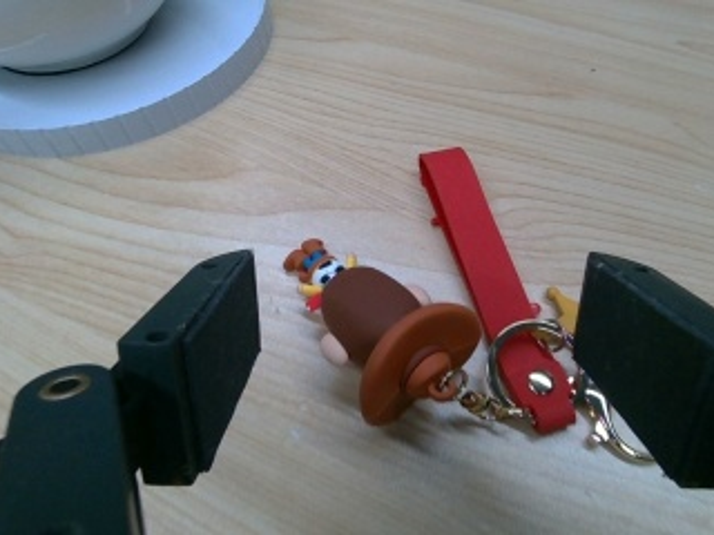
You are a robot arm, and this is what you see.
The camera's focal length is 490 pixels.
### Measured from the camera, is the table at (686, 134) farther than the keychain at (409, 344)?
yep

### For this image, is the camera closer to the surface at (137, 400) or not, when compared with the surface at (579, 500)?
yep

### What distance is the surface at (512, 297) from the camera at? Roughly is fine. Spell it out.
one hundred fifty-six millimetres

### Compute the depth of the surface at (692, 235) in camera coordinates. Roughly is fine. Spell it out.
one hundred seventy-three millimetres

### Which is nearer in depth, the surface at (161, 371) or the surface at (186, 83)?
the surface at (161, 371)

